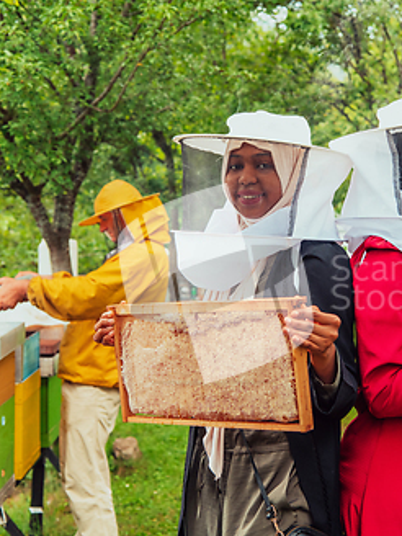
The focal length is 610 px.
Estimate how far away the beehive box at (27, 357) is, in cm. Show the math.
Edges: (37, 332), (16, 383)
Real size ≈ 29.4 cm
Size in pixels = √((37 - 16)² + (383 - 332)²) = 55 px
Distance from the camera = focal length × real size / size in pixels = 610 × 29.4 / 55 = 326.1 cm
